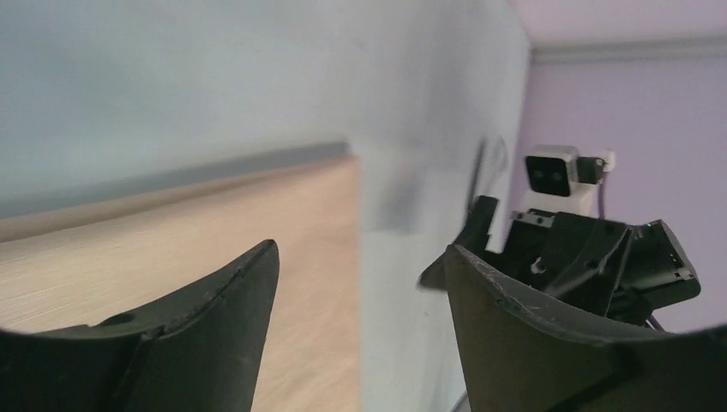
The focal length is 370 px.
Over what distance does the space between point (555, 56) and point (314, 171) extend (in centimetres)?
68.6

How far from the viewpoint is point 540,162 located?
0.330 m

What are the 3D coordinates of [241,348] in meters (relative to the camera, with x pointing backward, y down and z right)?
(-0.104, 0.040, -0.035)

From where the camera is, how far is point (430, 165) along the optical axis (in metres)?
0.417

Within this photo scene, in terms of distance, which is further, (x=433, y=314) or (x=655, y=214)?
(x=655, y=214)

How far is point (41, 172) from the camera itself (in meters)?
0.131

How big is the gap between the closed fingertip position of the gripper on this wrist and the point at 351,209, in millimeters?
142

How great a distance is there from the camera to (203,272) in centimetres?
19.4

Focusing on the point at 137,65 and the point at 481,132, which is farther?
the point at 481,132

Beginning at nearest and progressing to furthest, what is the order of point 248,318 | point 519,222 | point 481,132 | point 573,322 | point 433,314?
point 573,322, point 248,318, point 519,222, point 433,314, point 481,132

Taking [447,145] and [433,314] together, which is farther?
[433,314]

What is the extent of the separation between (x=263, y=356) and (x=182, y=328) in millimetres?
187

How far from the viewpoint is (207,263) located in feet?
0.640

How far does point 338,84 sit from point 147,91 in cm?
13.3

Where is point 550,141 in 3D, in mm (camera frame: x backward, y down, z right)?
(-749, -136, 379)

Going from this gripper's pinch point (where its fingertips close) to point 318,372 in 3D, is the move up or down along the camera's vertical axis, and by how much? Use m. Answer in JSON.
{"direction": "down", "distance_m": 0.115}

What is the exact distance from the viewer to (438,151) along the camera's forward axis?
16.90 inches

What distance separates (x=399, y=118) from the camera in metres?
0.340

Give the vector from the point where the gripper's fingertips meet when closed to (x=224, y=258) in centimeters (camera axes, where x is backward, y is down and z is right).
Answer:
(-5.4, 1.0, -7.7)

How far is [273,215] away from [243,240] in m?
0.024

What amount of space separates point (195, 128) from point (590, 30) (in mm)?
699

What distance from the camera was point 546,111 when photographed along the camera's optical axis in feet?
2.466

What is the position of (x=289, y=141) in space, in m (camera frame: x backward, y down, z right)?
(-0.230, -0.042, -0.048)

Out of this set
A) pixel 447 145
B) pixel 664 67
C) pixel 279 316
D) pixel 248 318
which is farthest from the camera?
pixel 664 67

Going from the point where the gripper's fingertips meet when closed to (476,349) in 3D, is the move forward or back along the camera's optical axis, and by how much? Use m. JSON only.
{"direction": "back", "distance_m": 0.041}

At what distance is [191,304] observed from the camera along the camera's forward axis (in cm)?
8.4

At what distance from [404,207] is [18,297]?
0.299 meters
